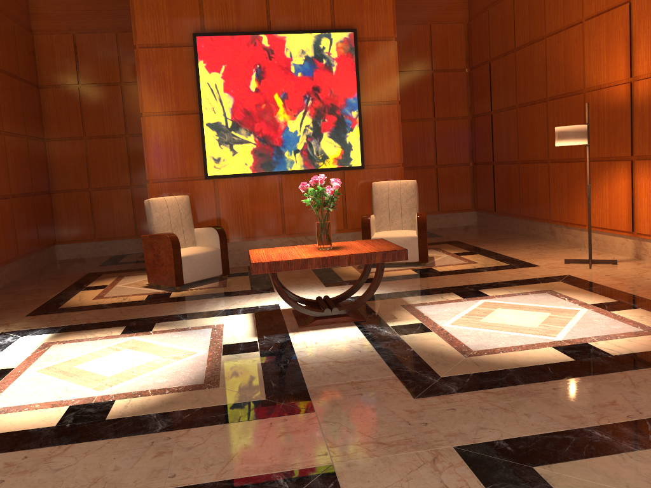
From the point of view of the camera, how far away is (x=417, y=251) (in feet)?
20.8

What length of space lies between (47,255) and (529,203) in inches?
281

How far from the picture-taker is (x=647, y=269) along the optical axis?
5.46 meters

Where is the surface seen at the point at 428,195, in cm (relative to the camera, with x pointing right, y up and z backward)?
(176, 45, -968)

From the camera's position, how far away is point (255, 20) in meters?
6.86

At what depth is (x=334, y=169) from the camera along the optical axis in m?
7.10

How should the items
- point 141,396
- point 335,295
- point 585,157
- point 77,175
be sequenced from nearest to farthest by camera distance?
point 141,396 → point 335,295 → point 585,157 → point 77,175

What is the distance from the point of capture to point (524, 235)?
8.25 m

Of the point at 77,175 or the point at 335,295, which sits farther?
the point at 77,175

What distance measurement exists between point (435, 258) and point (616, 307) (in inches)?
107

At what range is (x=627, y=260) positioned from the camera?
5.92 m

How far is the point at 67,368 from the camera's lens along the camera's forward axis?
11.9 feet

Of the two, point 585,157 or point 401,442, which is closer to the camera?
point 401,442

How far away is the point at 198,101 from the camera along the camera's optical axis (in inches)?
267

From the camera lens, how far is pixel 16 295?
621 cm

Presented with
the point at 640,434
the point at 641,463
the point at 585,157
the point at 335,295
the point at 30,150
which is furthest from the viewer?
the point at 30,150

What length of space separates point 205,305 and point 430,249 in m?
3.48

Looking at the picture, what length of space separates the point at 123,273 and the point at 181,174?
1513 millimetres

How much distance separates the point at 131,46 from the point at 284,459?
7908mm

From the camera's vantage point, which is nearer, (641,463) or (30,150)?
(641,463)

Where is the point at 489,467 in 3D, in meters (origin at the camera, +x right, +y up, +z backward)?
(0.63, -0.94, -2.16)

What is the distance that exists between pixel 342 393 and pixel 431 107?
24.2 feet

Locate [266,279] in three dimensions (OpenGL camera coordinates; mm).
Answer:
(-646, -635, -6188)
